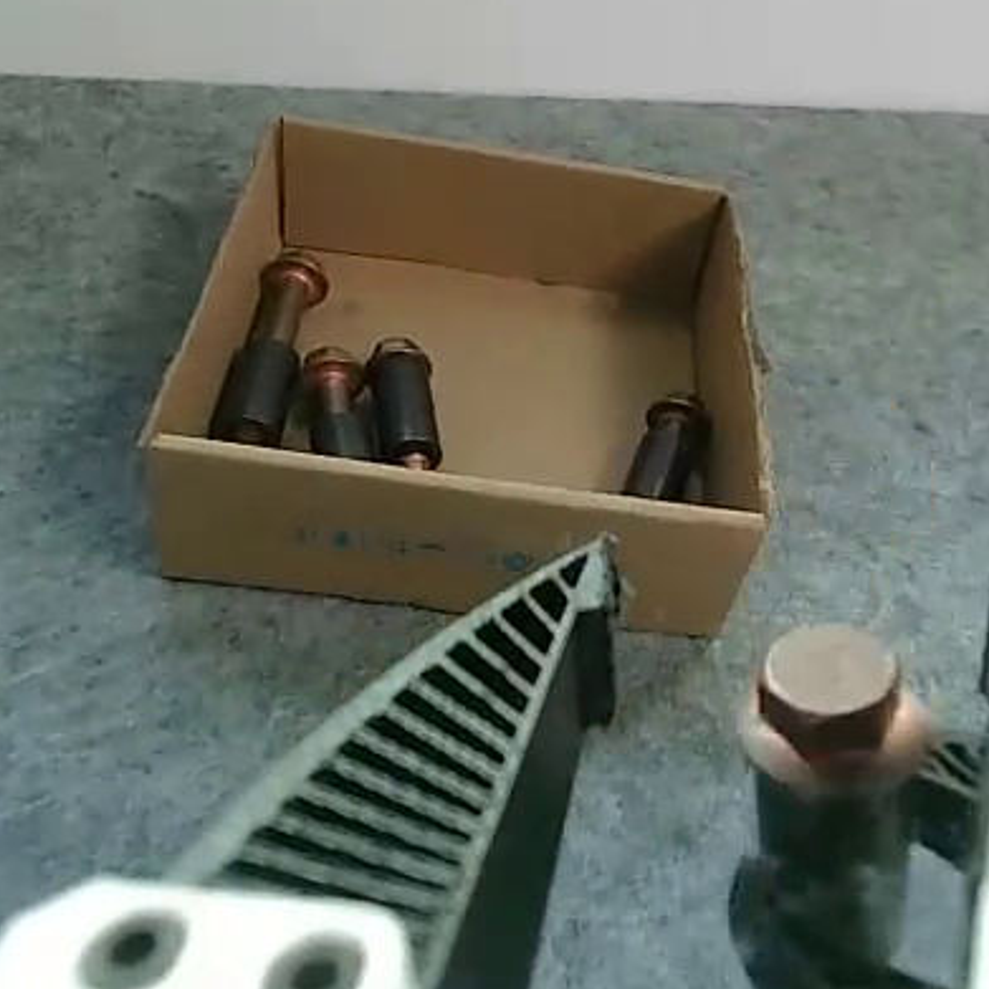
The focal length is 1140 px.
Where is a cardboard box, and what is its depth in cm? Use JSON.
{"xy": [565, 289], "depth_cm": 41.4}
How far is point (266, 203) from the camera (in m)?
0.37
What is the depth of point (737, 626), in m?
0.32
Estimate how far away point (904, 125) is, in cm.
56.2
